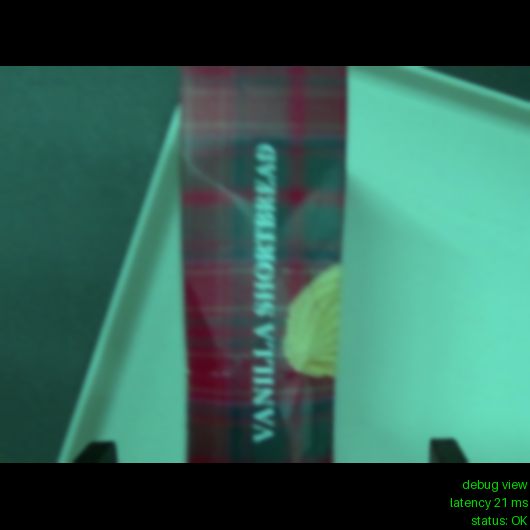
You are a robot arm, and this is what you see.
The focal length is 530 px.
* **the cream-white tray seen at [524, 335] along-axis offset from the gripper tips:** 2.7 in
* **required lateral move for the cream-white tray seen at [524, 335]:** right
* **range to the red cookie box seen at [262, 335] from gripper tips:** 1.9 in
